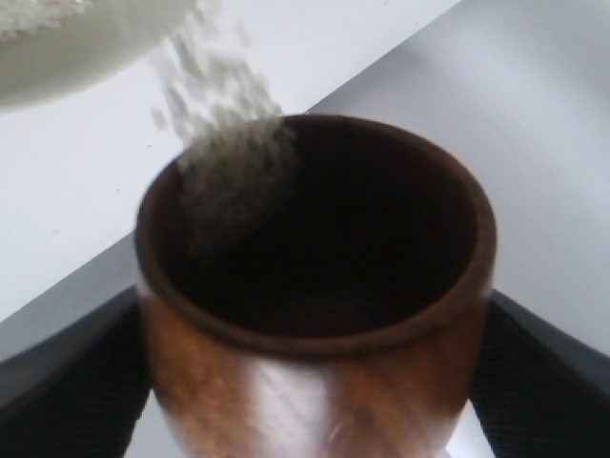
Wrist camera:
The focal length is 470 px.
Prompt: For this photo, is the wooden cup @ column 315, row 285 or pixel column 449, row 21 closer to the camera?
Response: the wooden cup @ column 315, row 285

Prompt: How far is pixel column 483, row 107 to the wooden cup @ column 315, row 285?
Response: approx. 38.9cm

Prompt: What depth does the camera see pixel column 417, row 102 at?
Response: approx. 46.6cm

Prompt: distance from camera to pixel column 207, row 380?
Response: approx. 7.6cm

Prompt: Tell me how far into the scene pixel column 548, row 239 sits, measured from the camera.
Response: approx. 43.1cm

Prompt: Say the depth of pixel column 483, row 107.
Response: approx. 46.0cm

